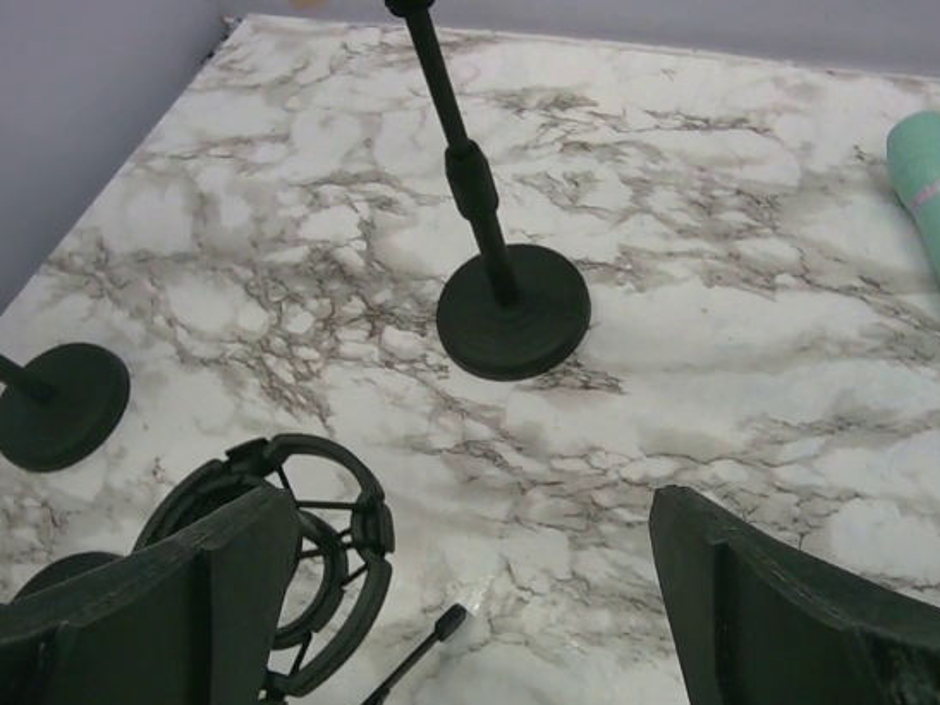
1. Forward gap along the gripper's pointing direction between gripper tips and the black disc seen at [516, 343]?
approx. 25.2 centimetres
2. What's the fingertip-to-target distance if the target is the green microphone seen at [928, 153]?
approx. 44.4 centimetres
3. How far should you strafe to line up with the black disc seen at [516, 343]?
right: 1.9 centimetres
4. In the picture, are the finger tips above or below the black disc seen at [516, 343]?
below
